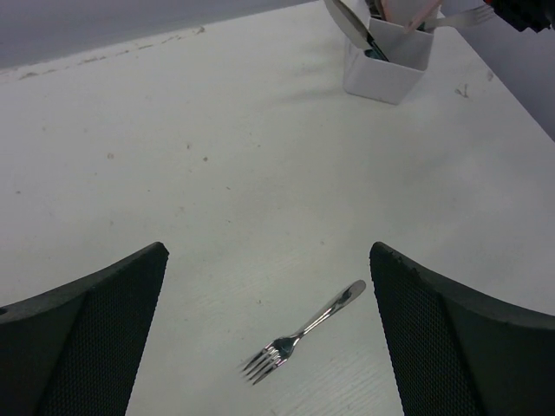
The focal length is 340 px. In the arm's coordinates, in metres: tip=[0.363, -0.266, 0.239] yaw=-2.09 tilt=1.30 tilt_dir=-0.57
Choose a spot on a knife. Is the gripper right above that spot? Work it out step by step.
Knife: at (345, 19)
Spot straight below the gripper: (232, 329)
Offset right in the image ≈ 0.099 m
Offset up in the image ≈ 0.319 m
Image right, in the arm's axes = (cos(yaw), sin(yaw)) = (cos(-2.09), sin(-2.09)) = (-0.496, -0.868)
Image up, in the arm's axes = (-sin(yaw), cos(yaw)) = (0.868, -0.496)
Move = offset right × image right + offset up × image up = 0.099 × (-0.496, -0.868) + 0.319 × (0.868, -0.496) = (0.228, -0.244) m
Target = tip + move = (0.363, -0.266) + (0.228, -0.244) = (0.591, -0.510) m
Distance to move = √(0.228² + (-0.244)²) = 0.334 m
Lined up (within 0.02 m)? 0.334 ≥ 0.02, so no
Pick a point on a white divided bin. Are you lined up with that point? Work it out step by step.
White divided bin: at (373, 78)
Spot straight below the gripper: (232, 329)
Offset right in the image ≈ 0.171 m
Offset up in the image ≈ 0.328 m
Image right, in the arm's axes = (cos(yaw), sin(yaw)) = (cos(-2.09), sin(-2.09)) = (-0.496, -0.868)
Image up, in the arm's axes = (-sin(yaw), cos(yaw)) = (0.868, -0.496)
Move = offset right × image right + offset up × image up = 0.171 × (-0.496, -0.868) + 0.328 × (0.868, -0.496) = (0.200, -0.311) m
Target = tip + move = (0.363, -0.266) + (0.200, -0.311) = (0.563, -0.577) m
Distance to move = √(0.200² + (-0.311)²) = 0.370 m
Lined up (within 0.02 m)? 0.370 ≥ 0.02, so no
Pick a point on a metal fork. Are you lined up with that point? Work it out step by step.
Metal fork: at (276, 353)
Spot straight below the gripper: (232, 329)
Offset right in the image ≈ 0.045 m
Offset up in the image ≈ -0.022 m
Image right, in the arm's axes = (cos(yaw), sin(yaw)) = (cos(-2.09), sin(-2.09)) = (-0.496, -0.868)
Image up, in the arm's axes = (-sin(yaw), cos(yaw)) = (0.868, -0.496)
Move = offset right × image right + offset up × image up = 0.045 × (-0.496, -0.868) + (-0.022) × (0.868, -0.496) = (-0.041, -0.028) m
Target = tip + move = (0.363, -0.266) + (-0.041, -0.028) = (0.322, -0.294) m
Distance to move = √((-0.041)² + (-0.028)²) = 0.050 m
Lined up (within 0.02 m)? 0.050 ≥ 0.02, so no
